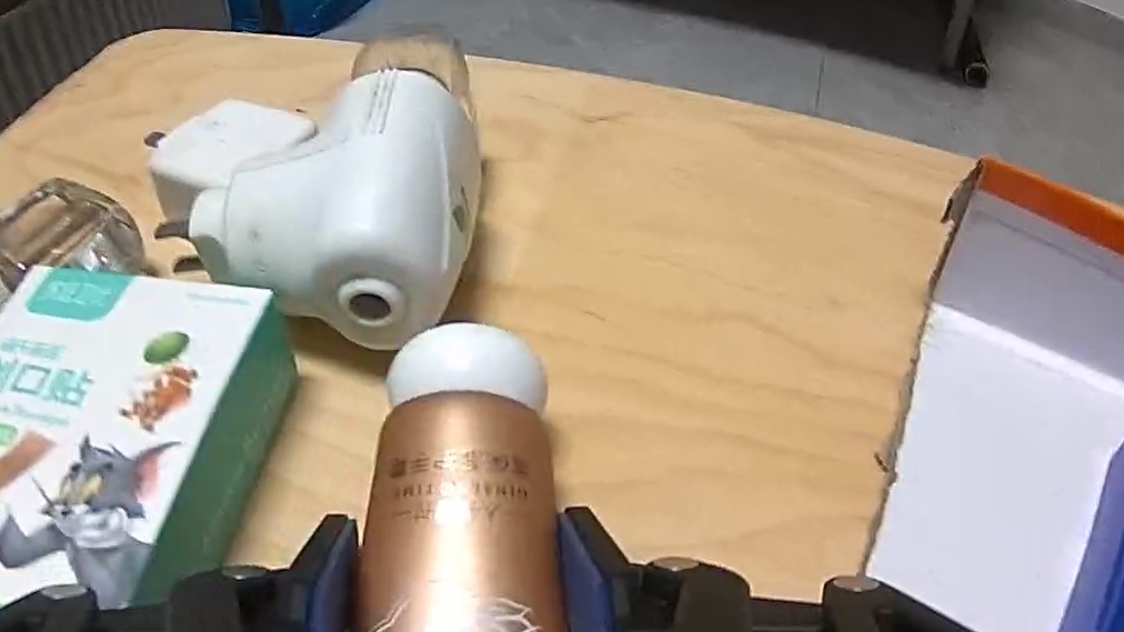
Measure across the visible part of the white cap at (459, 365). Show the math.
Real size ≈ 2.8 cm
Opposite edges: (393, 363), (543, 369)
Size in the image = √((543 - 393)² + (369 - 363)²) = 150 px
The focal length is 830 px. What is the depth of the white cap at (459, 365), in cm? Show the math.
Depth = focal length · real size / size in the image = 830 · 2.8 / 150 = 15.5 cm
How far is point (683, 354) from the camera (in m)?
0.20
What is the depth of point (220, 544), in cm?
16.1
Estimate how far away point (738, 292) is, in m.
0.21
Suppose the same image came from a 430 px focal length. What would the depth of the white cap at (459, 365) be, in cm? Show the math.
Depth = focal length · real size / size in the image = 430 · 2.8 / 150 = 8.0 cm
